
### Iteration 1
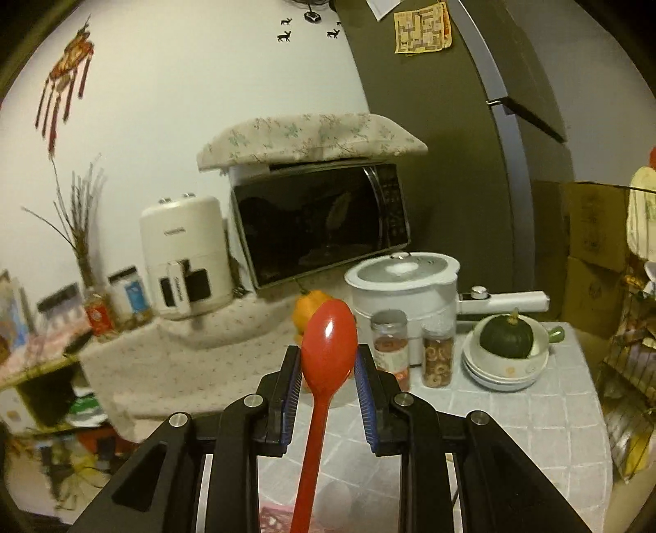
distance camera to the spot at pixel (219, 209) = 60.6 cm
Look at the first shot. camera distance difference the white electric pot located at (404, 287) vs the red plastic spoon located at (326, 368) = 28.2 cm
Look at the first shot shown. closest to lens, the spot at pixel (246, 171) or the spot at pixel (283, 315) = the spot at pixel (246, 171)

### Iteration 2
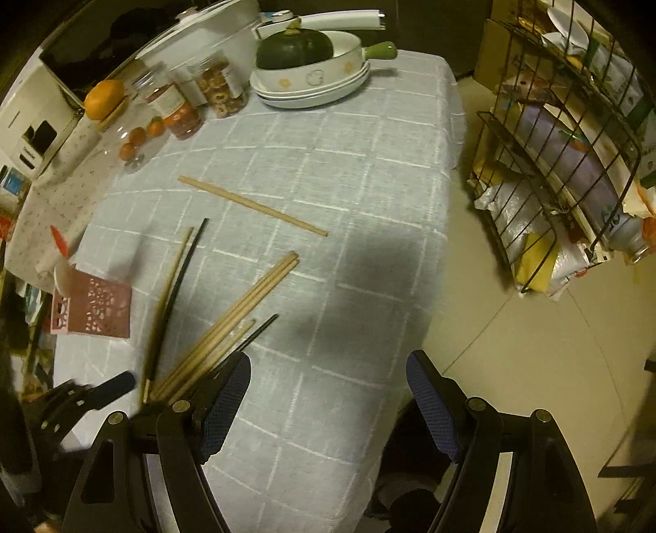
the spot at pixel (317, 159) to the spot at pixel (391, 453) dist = 41.2 cm
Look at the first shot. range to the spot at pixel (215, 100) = 65.9 cm
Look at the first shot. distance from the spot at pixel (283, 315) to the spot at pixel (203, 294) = 20.8 cm

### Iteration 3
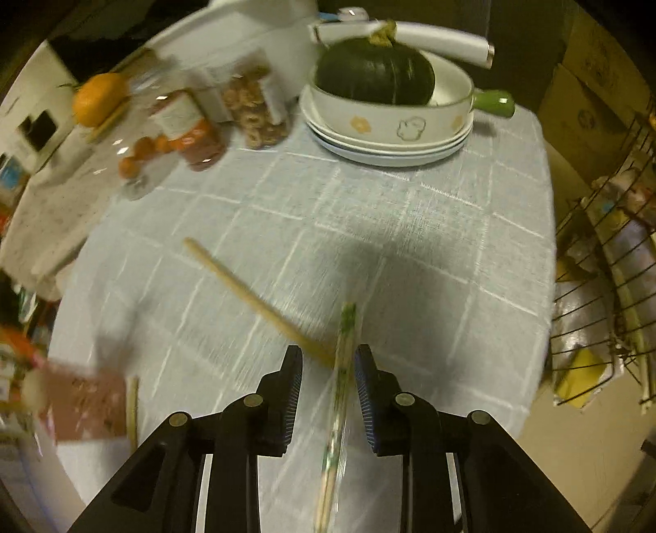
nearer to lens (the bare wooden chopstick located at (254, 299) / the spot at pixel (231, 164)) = the bare wooden chopstick located at (254, 299)

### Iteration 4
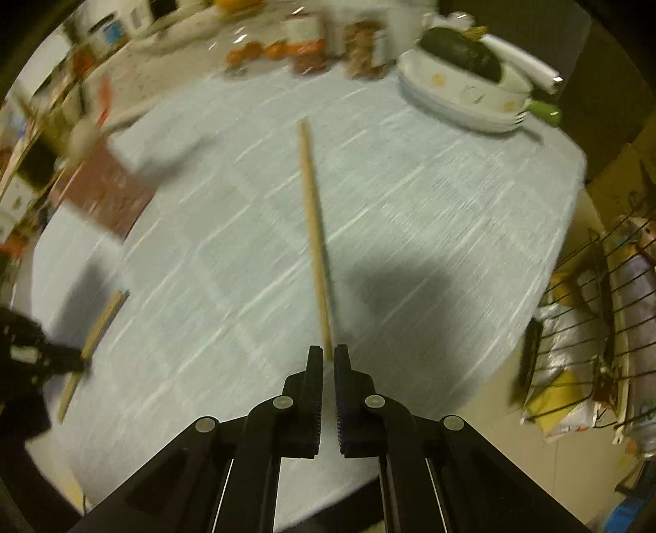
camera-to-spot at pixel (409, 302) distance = 16.8 cm
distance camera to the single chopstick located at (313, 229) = 18.9 cm
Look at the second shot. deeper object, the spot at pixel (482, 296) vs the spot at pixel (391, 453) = the spot at pixel (482, 296)
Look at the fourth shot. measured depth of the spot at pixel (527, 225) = 17.7 cm
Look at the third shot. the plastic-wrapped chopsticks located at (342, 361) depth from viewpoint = 16.7 cm
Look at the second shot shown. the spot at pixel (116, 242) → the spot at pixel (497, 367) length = 71.1 cm
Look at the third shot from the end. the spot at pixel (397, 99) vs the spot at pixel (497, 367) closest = the spot at pixel (397, 99)
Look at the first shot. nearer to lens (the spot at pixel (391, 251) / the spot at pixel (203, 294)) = the spot at pixel (203, 294)
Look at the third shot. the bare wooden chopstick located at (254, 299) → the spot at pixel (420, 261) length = 12.8 cm
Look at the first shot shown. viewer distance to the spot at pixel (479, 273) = 69.3 cm
